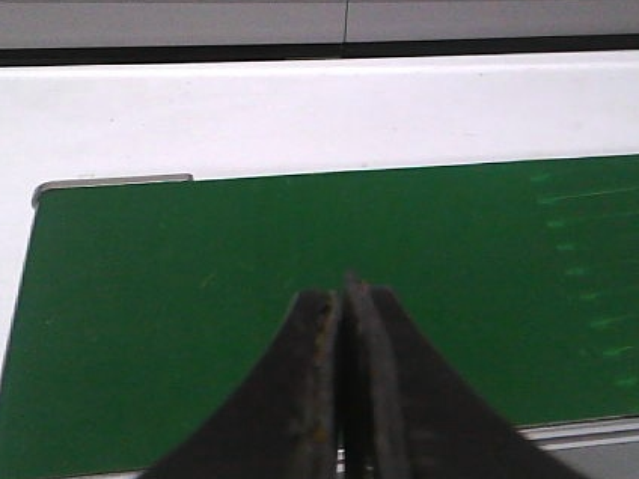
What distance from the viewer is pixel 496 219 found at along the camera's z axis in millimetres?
375

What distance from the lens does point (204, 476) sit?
6.8cm

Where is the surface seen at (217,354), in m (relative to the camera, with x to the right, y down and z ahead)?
(-0.044, 0.049, 0.326)

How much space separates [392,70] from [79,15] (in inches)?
9.17

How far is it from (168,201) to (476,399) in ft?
1.016

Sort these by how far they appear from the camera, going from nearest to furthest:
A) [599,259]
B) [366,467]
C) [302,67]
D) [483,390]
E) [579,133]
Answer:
[366,467] → [483,390] → [599,259] → [579,133] → [302,67]

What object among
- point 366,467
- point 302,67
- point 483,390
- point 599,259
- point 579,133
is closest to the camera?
point 366,467

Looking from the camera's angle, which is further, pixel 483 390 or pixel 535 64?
pixel 535 64

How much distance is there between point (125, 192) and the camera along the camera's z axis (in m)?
0.380

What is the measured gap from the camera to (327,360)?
9.6 centimetres

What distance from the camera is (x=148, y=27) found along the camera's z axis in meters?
0.539

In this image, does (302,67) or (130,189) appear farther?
(302,67)

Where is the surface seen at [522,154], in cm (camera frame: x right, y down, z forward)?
(14.0, -5.9, 50.3)

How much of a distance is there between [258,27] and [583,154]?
253 mm

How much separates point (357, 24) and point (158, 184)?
24.4cm

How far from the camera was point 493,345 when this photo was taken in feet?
1.083

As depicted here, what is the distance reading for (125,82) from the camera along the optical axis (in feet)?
1.771

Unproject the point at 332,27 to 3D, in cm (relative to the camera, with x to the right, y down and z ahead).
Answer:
(1.0, -16.1, 55.2)

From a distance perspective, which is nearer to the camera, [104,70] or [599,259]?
[599,259]

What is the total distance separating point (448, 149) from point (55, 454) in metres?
0.315

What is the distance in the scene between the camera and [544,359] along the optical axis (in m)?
0.326

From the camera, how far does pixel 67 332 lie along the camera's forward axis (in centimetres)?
33.1

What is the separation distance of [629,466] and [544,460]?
1.021 feet
